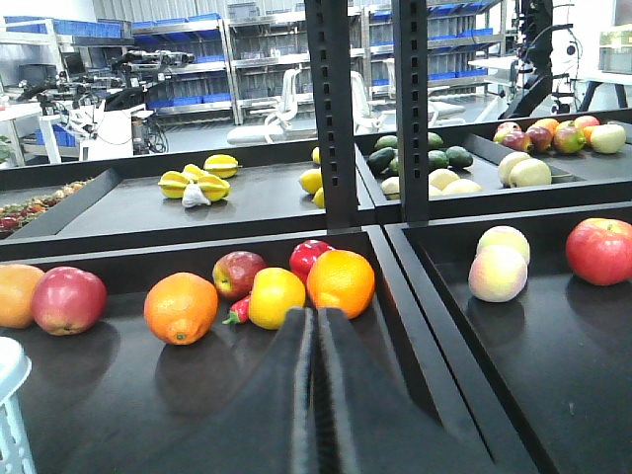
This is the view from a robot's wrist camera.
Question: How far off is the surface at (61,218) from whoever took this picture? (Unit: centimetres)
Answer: 118.8

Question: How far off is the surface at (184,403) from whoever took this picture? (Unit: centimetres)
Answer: 53.7

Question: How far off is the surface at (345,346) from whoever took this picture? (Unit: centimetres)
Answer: 9.7

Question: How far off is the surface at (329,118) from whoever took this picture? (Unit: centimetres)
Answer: 75.5

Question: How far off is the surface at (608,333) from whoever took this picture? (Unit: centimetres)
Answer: 57.5

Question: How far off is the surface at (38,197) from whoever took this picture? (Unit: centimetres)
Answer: 146.9

